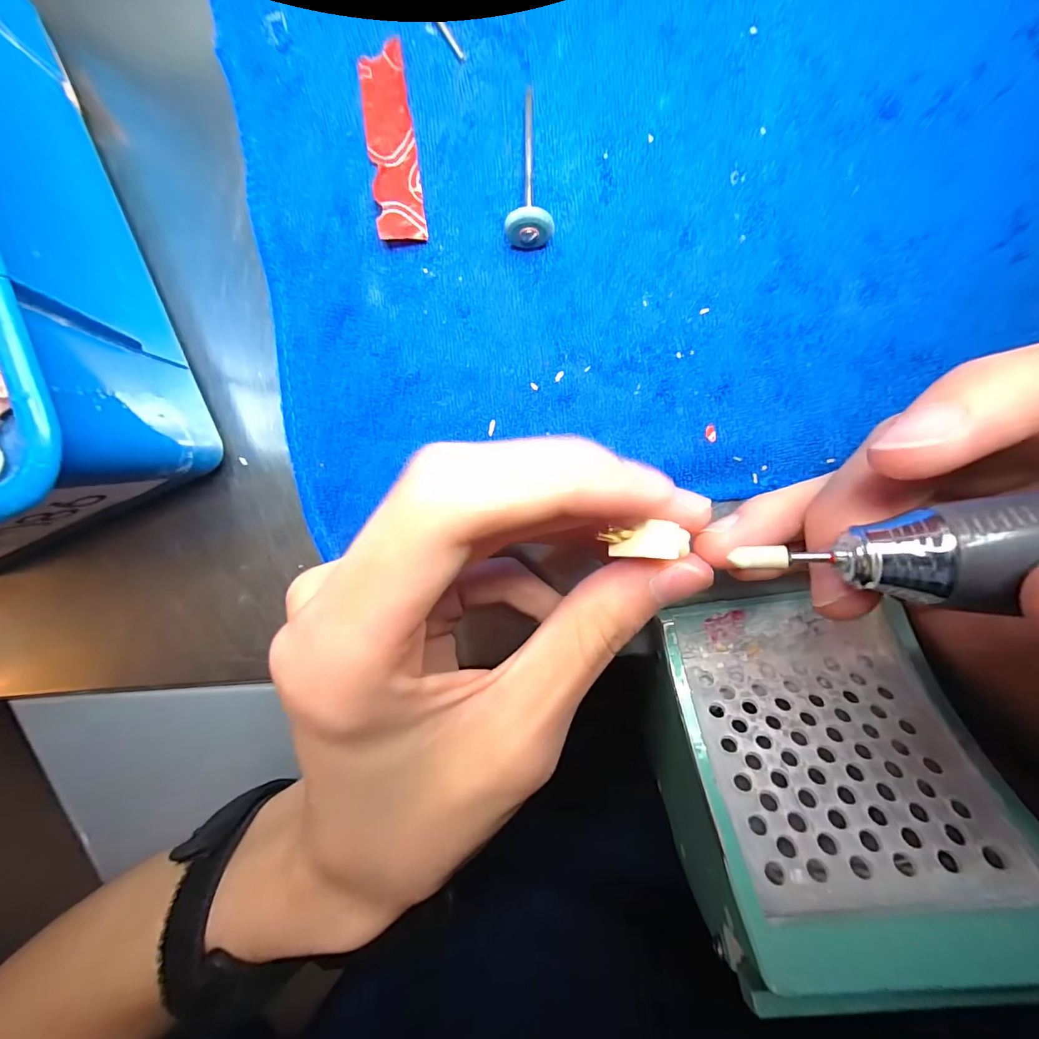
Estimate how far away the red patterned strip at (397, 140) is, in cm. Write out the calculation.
Endpoints: (387, 40), (413, 242)
True span ≈ 6.6 cm
Span in pixels = √((413 - 387)² + (242 - 40)²) = 204 px
Focal length ≈ 440 px
Depth = focal length · true span / span in pixels = 440 · 6.6 / 204 = 14.2 cm
